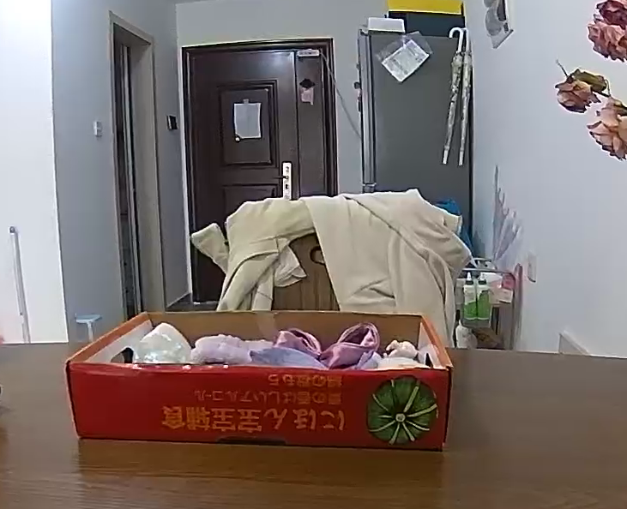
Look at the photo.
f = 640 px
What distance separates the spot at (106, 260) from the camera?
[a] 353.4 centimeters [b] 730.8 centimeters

[a]

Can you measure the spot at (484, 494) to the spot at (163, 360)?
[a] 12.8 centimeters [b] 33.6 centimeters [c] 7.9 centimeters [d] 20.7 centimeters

[b]

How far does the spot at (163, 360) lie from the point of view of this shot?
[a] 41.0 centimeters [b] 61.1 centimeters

[b]

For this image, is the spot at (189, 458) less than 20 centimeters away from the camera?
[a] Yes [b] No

[b]

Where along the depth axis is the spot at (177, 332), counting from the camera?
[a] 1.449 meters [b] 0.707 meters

[b]

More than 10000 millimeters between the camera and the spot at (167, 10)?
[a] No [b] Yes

[a]

